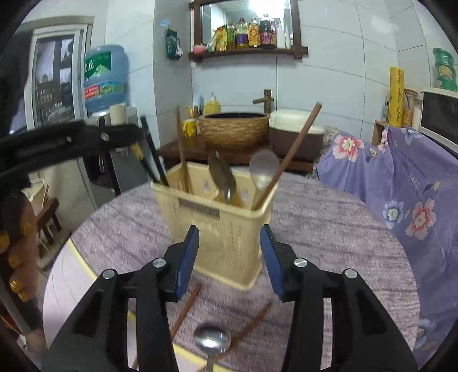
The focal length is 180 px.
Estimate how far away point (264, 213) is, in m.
0.16
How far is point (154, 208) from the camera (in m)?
0.41
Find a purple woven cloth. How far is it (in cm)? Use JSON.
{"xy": [328, 226], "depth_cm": 32.7}
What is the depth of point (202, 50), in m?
0.87
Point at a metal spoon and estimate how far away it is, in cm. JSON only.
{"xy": [220, 169], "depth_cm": 19.5}
